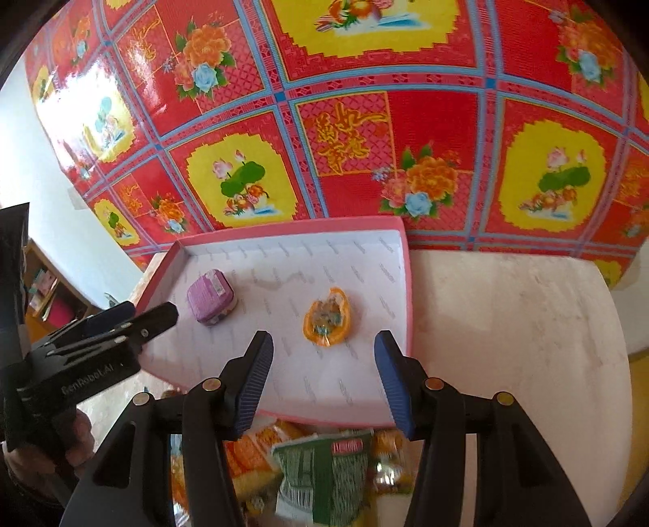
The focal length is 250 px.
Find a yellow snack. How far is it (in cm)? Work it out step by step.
Location: (327, 321)
Opposite edges: (314, 343), (345, 294)
Size in the image = √((345 − 314)² + (343 − 294)²) = 58 px
Actual size ≈ 4.3 cm
Depth = focal length × actual size / size in the image = 250 × 4.3 / 58 = 18.5 cm
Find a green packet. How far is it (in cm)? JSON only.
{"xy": [325, 469], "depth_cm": 9.2}
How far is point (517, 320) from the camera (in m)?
0.152
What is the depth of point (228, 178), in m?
0.214
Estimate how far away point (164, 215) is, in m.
0.271
